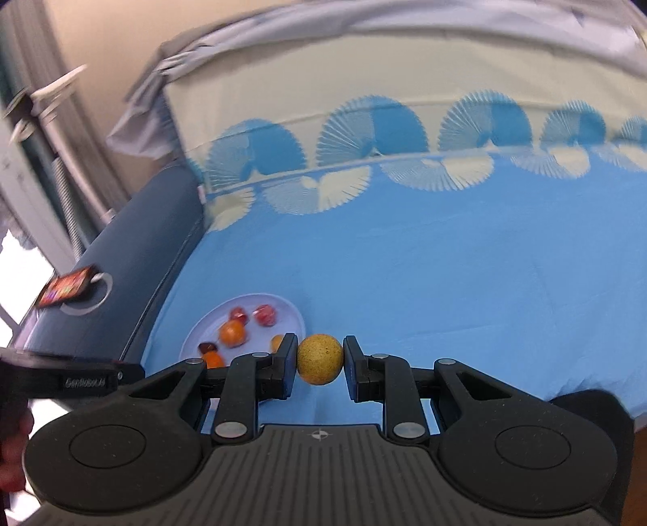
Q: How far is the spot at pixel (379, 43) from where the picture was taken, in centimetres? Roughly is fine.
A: 54 cm or so.
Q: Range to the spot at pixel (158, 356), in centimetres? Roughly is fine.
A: Looks like 44 cm.
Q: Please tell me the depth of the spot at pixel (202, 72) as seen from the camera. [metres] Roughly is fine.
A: 0.61 m or so.
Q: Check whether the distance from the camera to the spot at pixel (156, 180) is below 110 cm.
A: yes
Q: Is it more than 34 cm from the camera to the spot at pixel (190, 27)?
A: yes
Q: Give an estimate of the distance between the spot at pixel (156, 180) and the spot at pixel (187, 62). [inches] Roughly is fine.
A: Estimated: 13 in.
